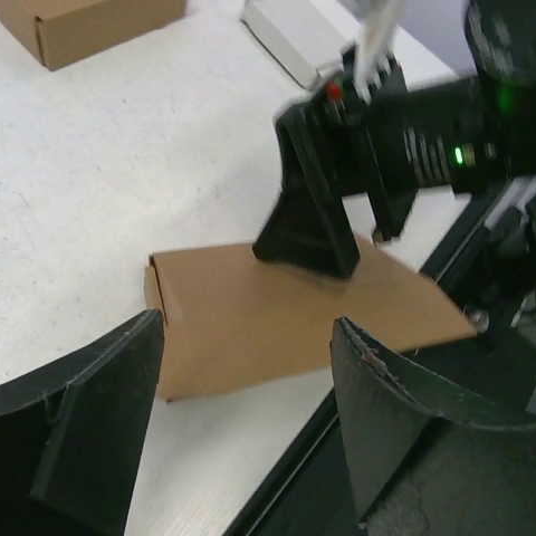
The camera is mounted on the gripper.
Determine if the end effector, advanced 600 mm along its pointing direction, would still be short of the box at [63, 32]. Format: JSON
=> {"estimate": false}
